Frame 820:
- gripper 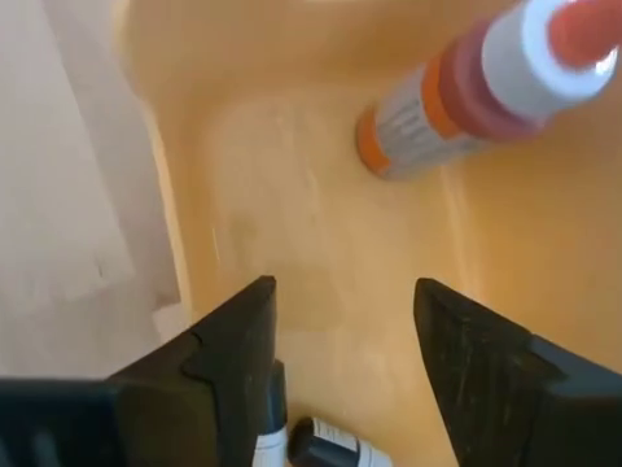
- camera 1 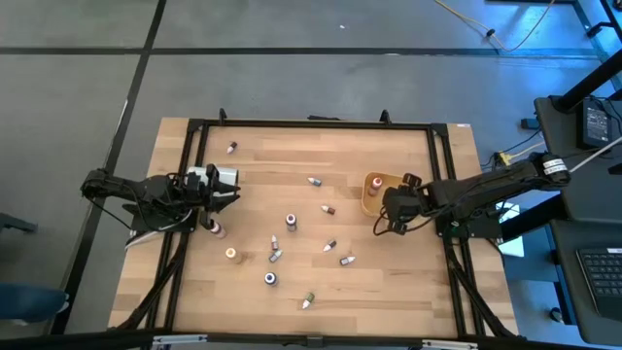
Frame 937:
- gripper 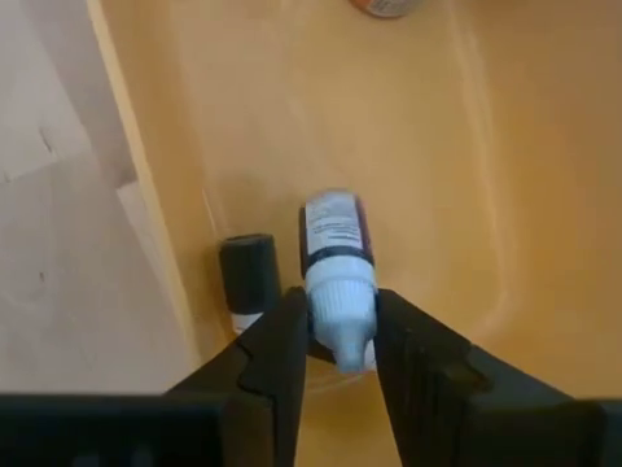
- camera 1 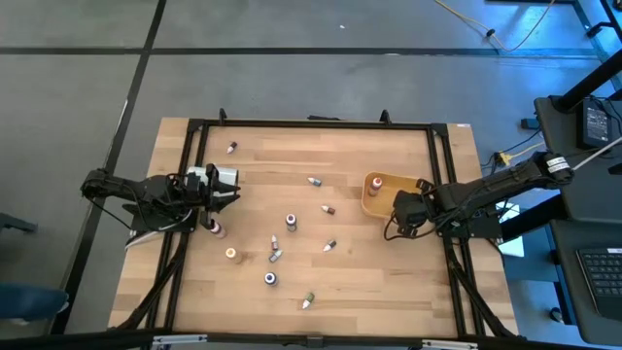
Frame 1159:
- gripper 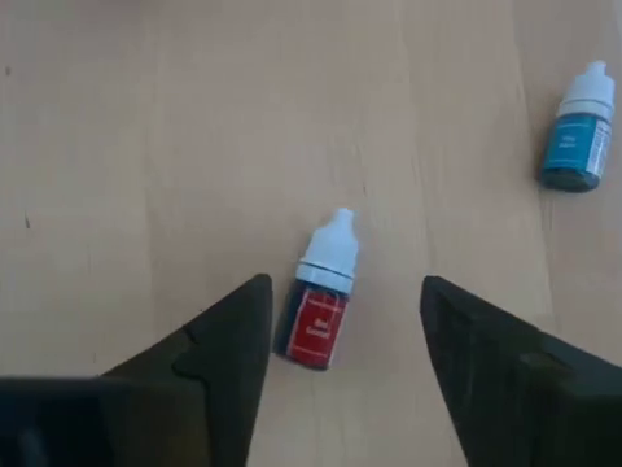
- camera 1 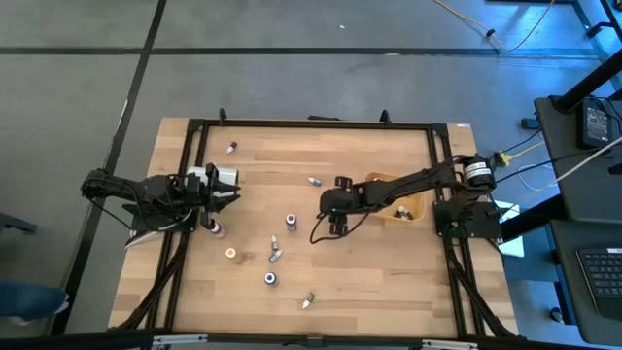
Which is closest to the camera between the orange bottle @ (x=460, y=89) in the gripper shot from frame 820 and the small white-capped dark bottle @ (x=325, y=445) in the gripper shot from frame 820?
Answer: the orange bottle
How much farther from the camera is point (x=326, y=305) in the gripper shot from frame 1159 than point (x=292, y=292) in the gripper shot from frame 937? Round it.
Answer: 3 cm
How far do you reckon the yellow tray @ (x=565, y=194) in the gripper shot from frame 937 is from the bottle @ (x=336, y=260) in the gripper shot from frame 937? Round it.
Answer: 11 cm
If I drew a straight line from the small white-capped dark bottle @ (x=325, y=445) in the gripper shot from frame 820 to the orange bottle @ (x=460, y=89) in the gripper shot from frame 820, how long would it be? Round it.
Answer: 14 cm
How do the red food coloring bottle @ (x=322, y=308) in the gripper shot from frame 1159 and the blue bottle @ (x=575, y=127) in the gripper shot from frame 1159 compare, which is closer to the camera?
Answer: the red food coloring bottle
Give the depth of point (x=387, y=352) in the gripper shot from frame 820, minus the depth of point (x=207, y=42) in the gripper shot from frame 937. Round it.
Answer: 4 cm
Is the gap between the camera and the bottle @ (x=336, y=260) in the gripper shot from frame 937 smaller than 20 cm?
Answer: yep
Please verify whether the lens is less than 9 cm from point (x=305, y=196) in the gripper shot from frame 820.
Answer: nope
